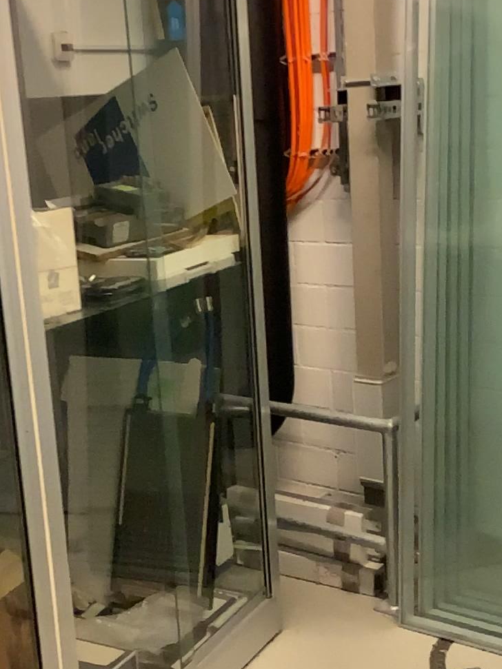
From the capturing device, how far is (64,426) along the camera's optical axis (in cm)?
330

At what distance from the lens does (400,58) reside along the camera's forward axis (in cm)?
330

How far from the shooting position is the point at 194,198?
113 inches

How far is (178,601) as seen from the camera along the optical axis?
3132mm

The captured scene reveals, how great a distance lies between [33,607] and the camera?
89.1 inches

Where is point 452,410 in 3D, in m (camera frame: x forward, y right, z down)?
(3.34, 0.60, 0.23)

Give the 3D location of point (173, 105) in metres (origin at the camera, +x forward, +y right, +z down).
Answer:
(2.77, -0.20, -0.58)

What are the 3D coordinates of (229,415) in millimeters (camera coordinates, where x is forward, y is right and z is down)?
(3286, -63, 243)

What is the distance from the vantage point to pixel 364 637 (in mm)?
3147

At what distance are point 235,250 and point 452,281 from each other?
2.23 feet

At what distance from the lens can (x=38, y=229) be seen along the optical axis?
8.21 feet

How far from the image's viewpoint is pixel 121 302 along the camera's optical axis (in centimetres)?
314

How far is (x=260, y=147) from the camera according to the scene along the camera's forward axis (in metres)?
3.61
